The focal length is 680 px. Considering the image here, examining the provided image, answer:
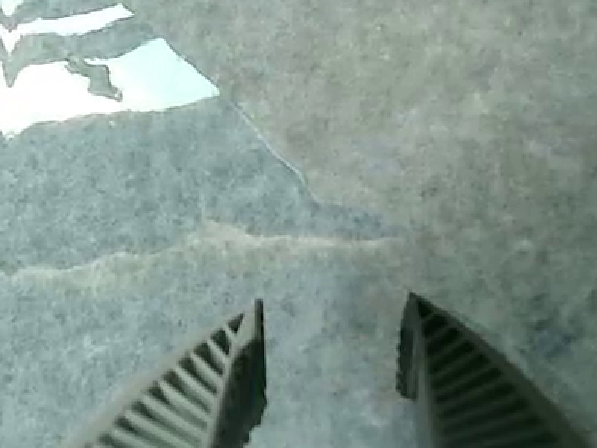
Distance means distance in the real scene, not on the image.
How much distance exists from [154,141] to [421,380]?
9.1 cm

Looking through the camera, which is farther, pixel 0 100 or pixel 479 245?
pixel 0 100

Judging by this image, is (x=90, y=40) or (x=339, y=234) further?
(x=90, y=40)

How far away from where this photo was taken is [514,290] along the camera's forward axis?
13.5 cm

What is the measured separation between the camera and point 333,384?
143 millimetres

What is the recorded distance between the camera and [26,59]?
18.0 centimetres

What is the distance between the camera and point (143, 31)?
0.559 feet

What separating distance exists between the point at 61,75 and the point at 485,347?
12.6 centimetres

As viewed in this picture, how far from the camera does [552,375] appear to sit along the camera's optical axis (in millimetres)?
131

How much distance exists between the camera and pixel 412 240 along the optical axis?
5.62 inches

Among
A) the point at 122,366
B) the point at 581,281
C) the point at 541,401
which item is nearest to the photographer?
the point at 541,401

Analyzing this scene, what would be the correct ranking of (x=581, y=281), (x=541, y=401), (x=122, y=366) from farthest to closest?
(x=122, y=366) → (x=581, y=281) → (x=541, y=401)

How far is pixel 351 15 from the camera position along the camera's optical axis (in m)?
0.154

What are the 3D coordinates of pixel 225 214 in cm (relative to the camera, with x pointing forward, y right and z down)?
(15.6, -1.7, -0.2)

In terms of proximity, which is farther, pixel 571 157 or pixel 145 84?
pixel 145 84

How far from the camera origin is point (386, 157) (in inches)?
5.79

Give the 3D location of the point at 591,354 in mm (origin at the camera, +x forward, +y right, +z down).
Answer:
(129, 56, 25)

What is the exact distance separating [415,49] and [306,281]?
0.056m

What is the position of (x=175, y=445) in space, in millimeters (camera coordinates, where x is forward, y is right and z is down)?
(93, -16, 30)

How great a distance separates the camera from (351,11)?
6.08 inches

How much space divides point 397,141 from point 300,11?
40mm

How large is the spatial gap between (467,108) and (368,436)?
7.1 centimetres

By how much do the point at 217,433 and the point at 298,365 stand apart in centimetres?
5.1
